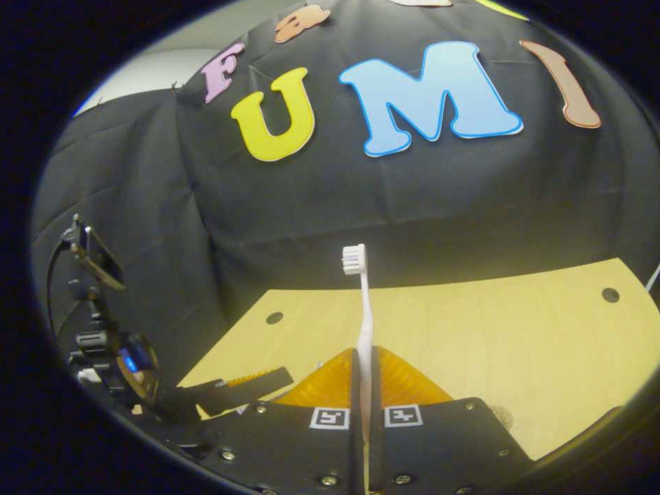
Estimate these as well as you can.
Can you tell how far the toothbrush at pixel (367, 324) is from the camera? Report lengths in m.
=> 0.151 m
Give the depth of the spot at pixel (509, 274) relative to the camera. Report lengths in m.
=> 0.422 m
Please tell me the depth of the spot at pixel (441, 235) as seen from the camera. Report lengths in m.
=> 0.481 m
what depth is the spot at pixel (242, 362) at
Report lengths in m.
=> 0.434 m
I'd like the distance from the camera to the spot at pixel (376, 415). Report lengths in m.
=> 0.063 m
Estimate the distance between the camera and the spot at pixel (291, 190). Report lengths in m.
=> 0.644 m
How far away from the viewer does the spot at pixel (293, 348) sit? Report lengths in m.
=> 0.447 m
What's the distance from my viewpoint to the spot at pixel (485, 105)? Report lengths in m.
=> 0.284 m
